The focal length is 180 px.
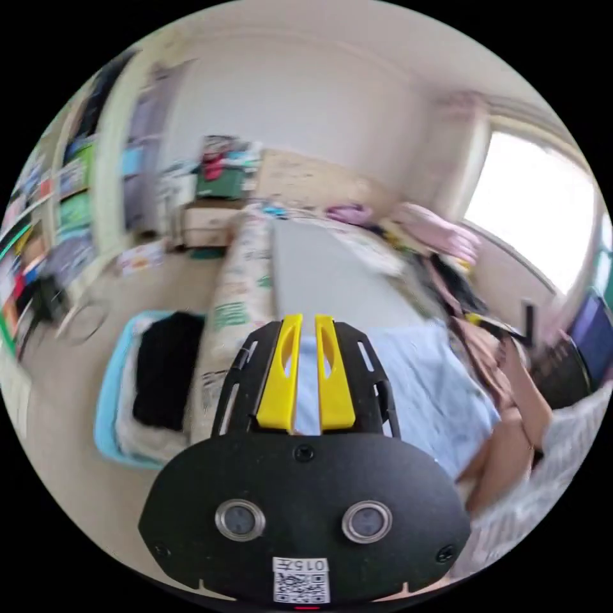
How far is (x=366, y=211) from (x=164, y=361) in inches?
92.10

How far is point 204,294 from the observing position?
1237 mm

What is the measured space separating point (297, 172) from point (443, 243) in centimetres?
171.7

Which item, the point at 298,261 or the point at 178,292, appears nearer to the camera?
the point at 298,261

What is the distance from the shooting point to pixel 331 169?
1759 millimetres

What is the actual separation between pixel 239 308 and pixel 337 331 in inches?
17.16

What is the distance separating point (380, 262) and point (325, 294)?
68.1cm

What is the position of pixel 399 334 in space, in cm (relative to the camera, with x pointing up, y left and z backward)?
(-7.1, -27.8, -51.2)

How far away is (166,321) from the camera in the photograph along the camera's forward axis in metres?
0.582

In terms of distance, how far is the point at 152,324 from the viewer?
1.852ft

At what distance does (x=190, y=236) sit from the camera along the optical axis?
4.777 ft

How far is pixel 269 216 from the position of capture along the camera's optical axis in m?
1.366

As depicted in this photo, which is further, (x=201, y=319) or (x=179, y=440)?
(x=201, y=319)

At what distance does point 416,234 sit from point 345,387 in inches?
73.85

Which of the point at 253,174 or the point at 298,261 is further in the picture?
the point at 253,174

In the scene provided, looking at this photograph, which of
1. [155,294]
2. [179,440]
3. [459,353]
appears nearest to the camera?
[179,440]

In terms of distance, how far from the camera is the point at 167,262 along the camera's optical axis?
1.422 meters

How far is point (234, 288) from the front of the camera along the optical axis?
1.820 ft

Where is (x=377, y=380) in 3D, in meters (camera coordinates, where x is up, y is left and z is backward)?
(-0.032, -0.031, -0.075)

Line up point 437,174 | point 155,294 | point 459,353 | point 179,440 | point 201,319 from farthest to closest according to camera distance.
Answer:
point 437,174 → point 155,294 → point 201,319 → point 459,353 → point 179,440

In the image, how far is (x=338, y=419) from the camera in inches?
2.38

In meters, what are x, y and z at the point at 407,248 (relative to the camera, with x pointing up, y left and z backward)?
(0.602, -0.936, -1.499)

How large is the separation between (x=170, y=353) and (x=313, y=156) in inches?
91.95
